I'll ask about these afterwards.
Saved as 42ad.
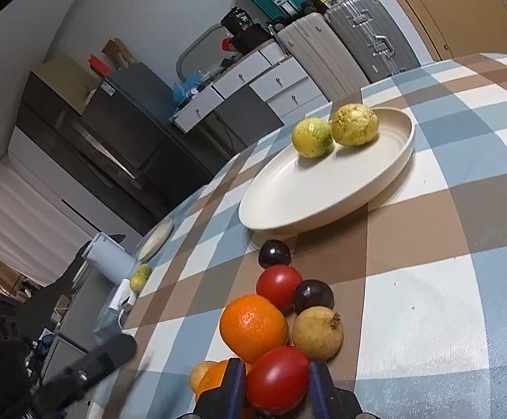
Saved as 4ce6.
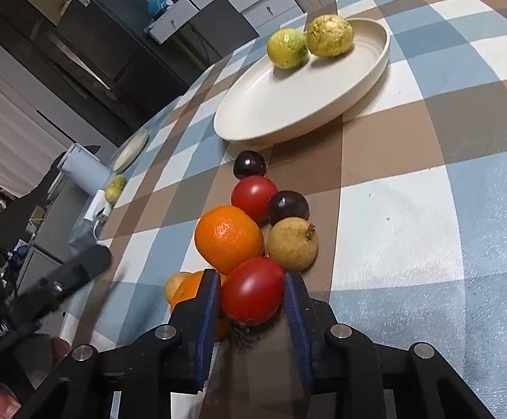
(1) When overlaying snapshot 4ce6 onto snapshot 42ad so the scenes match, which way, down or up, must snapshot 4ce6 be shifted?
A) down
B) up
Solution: A
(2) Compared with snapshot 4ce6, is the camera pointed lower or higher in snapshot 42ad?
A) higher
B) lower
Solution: A
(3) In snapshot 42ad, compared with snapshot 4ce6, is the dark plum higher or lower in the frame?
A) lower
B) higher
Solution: A
